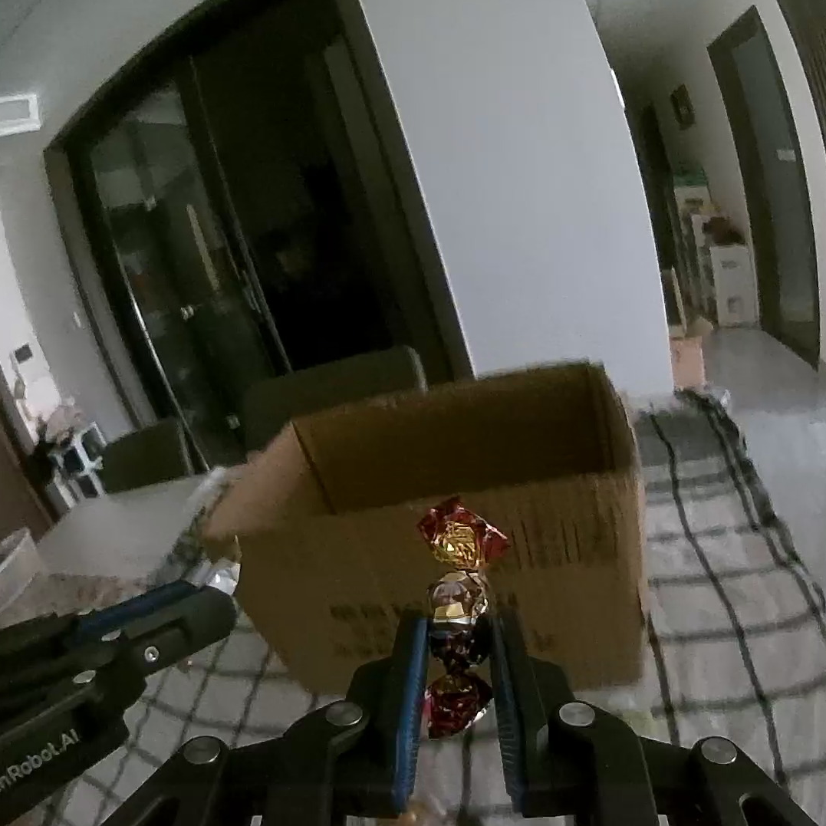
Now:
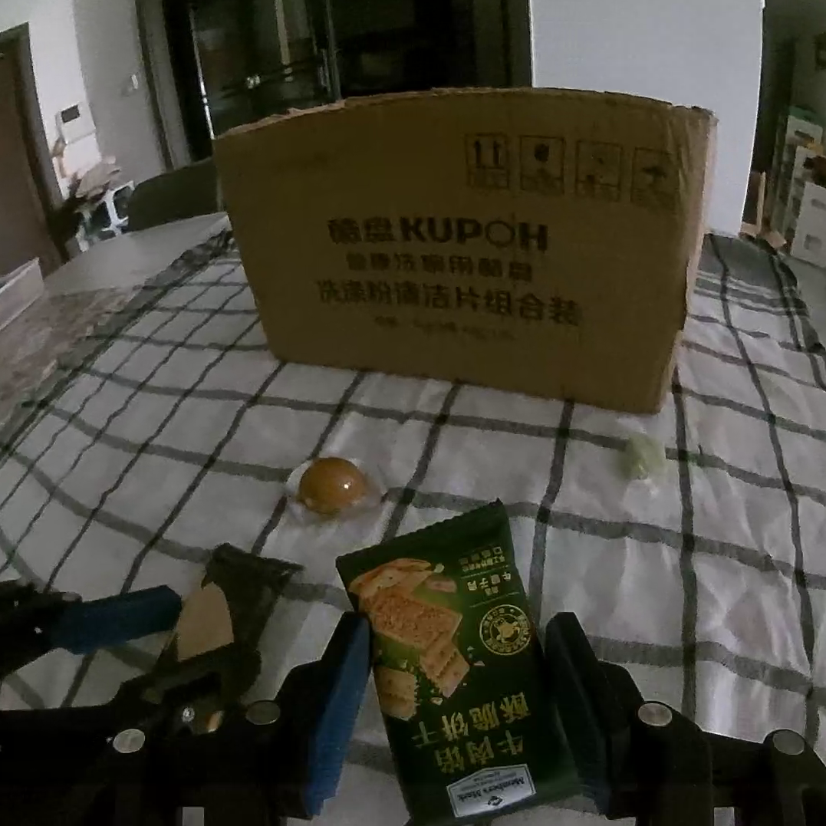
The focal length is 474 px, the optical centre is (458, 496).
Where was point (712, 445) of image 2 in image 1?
[691, 687]
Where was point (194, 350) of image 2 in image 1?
[227, 678]
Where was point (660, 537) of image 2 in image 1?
hidden
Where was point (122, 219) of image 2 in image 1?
[94, 462]
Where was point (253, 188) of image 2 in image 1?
[250, 581]
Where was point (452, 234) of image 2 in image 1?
hidden
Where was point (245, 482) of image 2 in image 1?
hidden
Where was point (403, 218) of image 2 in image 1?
[393, 604]
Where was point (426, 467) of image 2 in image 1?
[468, 784]
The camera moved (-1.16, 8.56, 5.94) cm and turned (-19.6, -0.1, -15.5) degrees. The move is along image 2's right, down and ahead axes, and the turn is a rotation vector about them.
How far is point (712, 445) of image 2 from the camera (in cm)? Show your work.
Match in image 1: (691, 687)
Lens distortion: too large to triangulate
Estimated depth ≈ 21.3 cm
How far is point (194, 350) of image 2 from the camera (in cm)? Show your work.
Match in image 1: (227, 678)
Lens distortion: too large to triangulate
Estimated depth ≈ 31.3 cm
